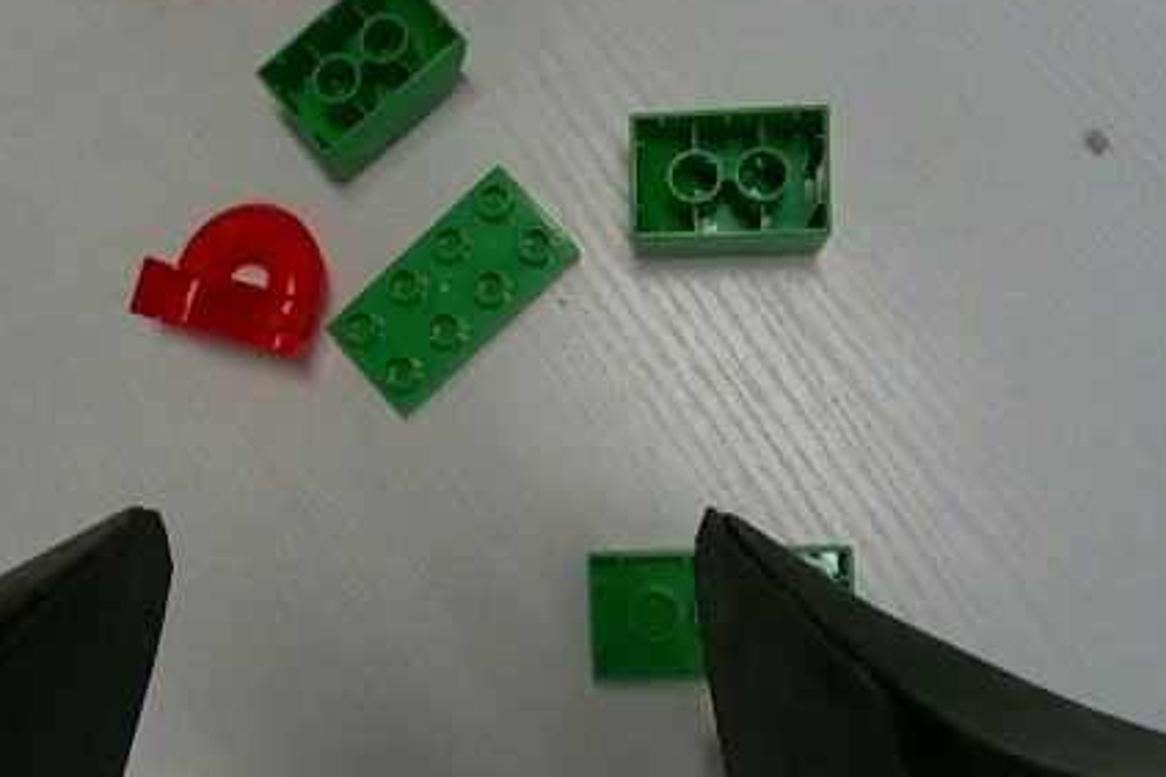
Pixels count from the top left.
In the wrist camera image, which vertical direction is the green lego at x=464, y=279 from the green brick at x=354, y=84? Reply with down or up. Down
Is the green lego at x=464, y=279 thinner than 0.02 m in width? Nope
Holding the camera still, in which sideways direction must the green brick at x=354, y=84 be moved to be centred in the image? Right
I need to know whether the green brick at x=354, y=84 is too wide for fingers that open to 0.03 m. Is it? Yep
